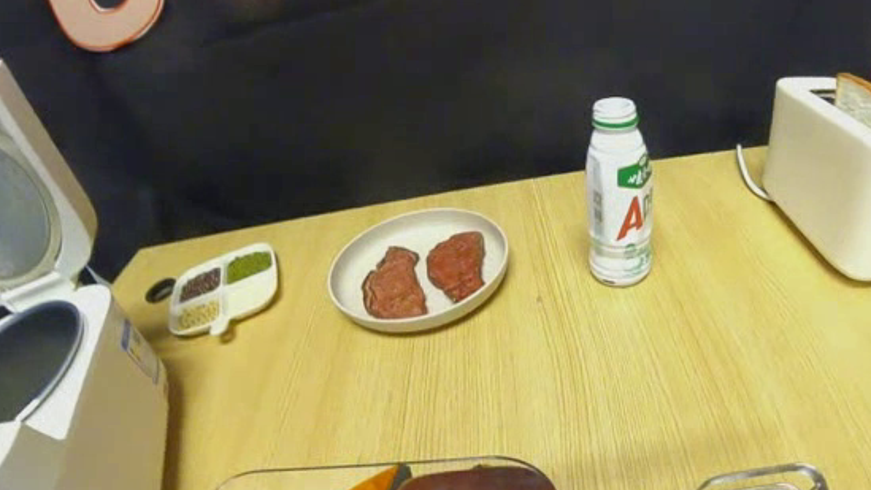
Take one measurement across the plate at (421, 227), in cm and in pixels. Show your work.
True span ≈ 21.0 cm
Edge pixels: (331, 293), (508, 248)
Span in pixels = √((508 - 331)² + (293 - 248)²) = 183 px
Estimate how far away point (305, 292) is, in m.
0.62
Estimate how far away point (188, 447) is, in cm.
43.3
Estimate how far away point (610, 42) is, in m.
0.63
